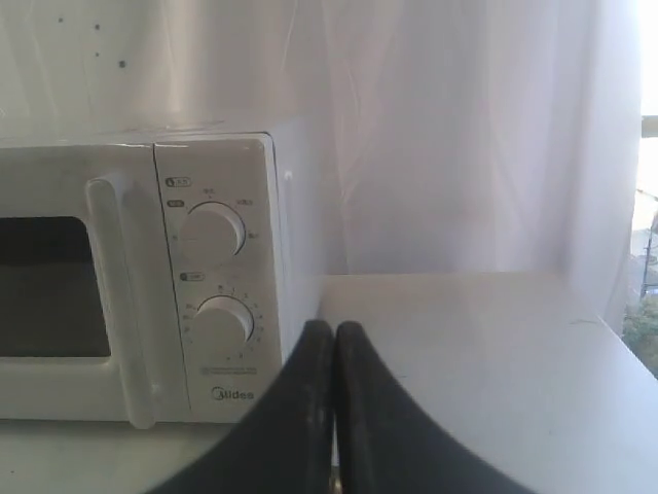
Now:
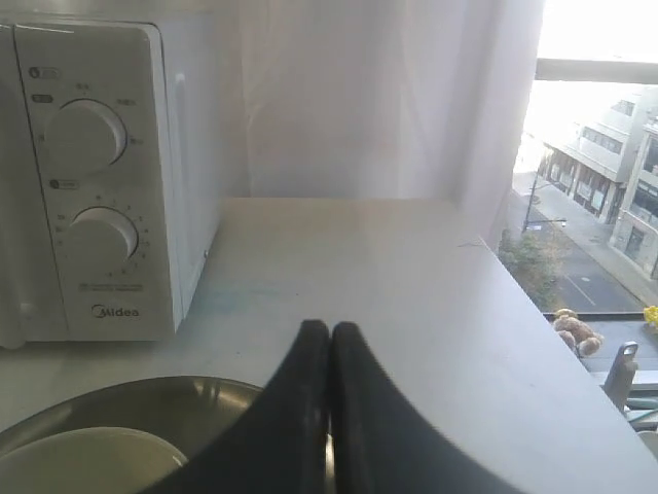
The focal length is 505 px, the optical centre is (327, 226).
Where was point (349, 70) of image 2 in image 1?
[440, 148]
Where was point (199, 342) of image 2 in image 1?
hidden
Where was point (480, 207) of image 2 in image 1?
[593, 277]
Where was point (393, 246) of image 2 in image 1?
[499, 323]
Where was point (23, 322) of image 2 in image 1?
[152, 404]
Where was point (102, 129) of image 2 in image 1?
[224, 227]
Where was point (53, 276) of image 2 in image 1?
[180, 360]
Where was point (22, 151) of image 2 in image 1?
[158, 249]
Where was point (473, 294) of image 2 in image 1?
[595, 377]
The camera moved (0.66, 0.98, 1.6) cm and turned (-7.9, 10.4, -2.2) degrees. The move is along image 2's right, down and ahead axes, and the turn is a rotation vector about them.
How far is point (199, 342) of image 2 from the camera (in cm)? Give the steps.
In image 1: hidden, so can't triangulate
Estimated depth ≈ 42.6 cm
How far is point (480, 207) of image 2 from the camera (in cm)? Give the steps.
In image 1: (593, 277)
Lens distortion: small
Corrected for the turn = (593, 277) rotated by (7.9, -10.4, 2.2) degrees = (483, 214)
Parallax in y = 214 - 207 = 7 px, too small to triangulate
Estimated depth ≈ 78.7 cm
